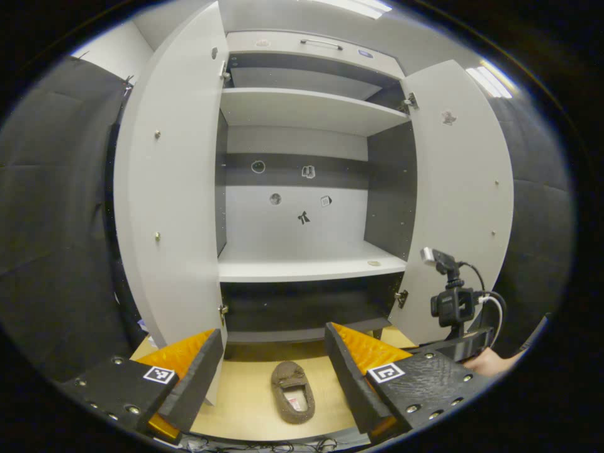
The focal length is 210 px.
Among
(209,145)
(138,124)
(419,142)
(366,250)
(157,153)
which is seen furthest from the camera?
(366,250)

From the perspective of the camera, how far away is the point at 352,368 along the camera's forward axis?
80 millimetres

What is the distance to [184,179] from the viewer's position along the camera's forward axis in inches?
7.25

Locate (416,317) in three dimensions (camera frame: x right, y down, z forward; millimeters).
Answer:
(288, 240, 381)

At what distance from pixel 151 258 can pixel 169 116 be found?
0.477 ft

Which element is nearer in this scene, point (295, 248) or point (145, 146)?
point (145, 146)

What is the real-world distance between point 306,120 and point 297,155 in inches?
4.95

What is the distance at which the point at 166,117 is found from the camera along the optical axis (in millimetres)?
121

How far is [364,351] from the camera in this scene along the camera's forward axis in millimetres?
97

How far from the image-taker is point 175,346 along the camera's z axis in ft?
0.28

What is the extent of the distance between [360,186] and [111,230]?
105.7cm

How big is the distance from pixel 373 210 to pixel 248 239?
1.366 feet

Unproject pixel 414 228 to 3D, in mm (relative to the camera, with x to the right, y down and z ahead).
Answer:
(284, 3, 449)

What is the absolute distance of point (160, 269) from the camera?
0.13 m

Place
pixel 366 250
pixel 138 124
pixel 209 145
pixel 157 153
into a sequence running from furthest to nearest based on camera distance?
pixel 366 250, pixel 209 145, pixel 157 153, pixel 138 124

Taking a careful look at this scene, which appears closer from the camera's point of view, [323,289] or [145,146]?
[145,146]

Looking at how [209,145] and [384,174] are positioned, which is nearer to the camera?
[209,145]

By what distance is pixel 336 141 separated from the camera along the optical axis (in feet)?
1.95

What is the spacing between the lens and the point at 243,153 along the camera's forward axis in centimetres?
54.7

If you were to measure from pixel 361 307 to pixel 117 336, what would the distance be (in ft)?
3.74

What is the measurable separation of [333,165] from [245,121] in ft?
1.01

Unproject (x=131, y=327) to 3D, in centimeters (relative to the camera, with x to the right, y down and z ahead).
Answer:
(-87.8, 63.0, 64.4)

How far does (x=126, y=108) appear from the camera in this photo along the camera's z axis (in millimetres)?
73
